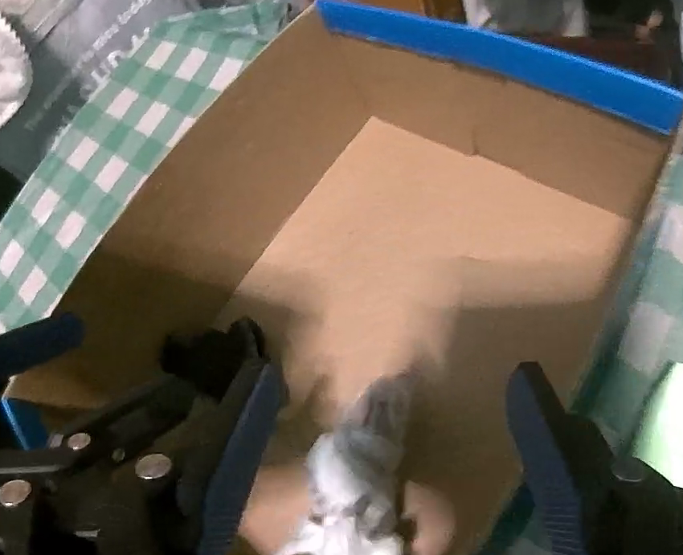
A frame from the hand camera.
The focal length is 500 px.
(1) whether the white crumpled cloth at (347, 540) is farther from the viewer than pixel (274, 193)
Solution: Nope
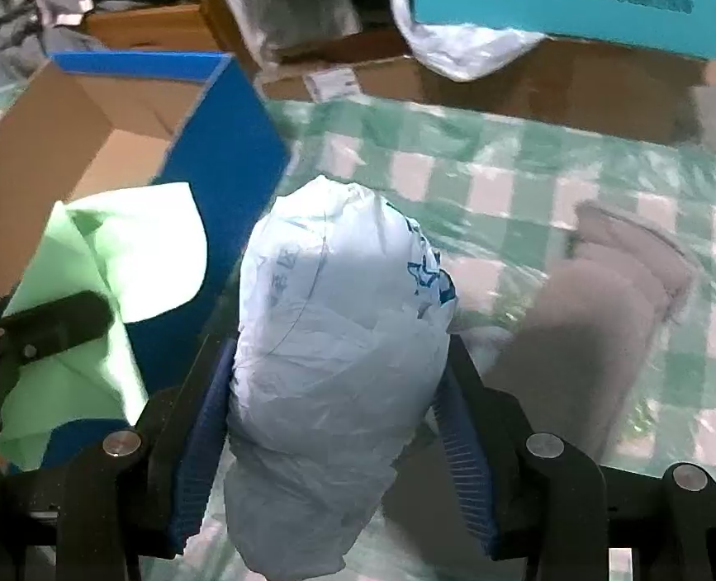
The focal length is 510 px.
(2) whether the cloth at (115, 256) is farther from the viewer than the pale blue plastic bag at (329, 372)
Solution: Yep
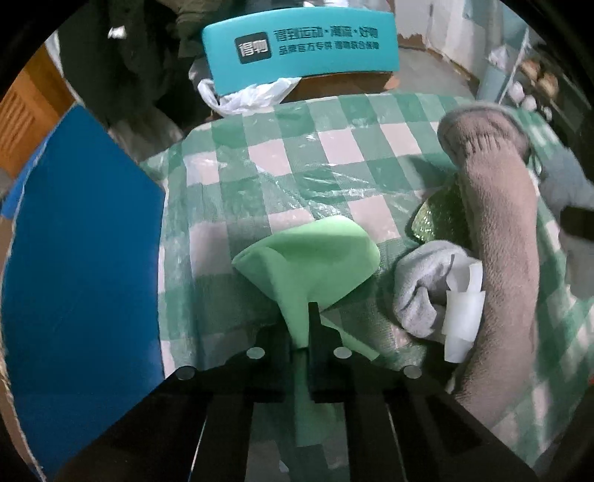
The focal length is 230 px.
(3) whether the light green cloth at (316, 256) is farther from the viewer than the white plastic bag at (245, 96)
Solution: Nope
